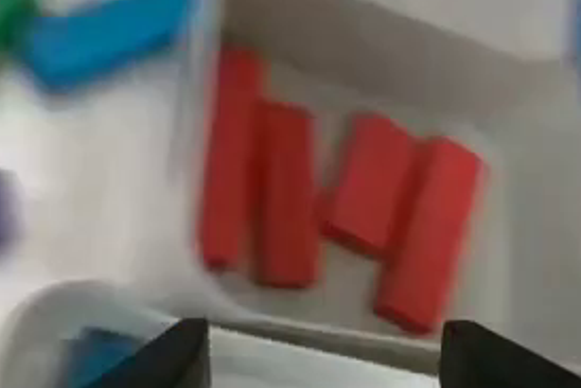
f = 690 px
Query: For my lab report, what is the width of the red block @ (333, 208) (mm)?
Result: 32
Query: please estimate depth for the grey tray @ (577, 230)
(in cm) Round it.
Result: 29
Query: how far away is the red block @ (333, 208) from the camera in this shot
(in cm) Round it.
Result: 28
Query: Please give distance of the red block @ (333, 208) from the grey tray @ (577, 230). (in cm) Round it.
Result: 11
